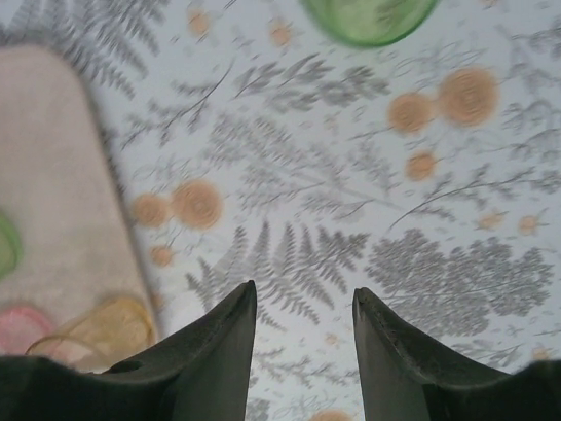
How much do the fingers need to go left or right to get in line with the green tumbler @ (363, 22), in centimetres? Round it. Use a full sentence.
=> The lateral shift required before the jaws line up with the green tumbler @ (363, 22) is 4 centimetres right.
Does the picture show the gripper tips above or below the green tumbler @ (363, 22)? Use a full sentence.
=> The gripper tips appear below the green tumbler @ (363, 22) in the picture.
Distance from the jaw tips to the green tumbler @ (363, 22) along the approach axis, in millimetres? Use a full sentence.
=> The forward distance from the fingertips along the tool axis to the green tumbler @ (363, 22) is 205 millimetres.
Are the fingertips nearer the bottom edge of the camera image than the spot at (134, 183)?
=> Yes.
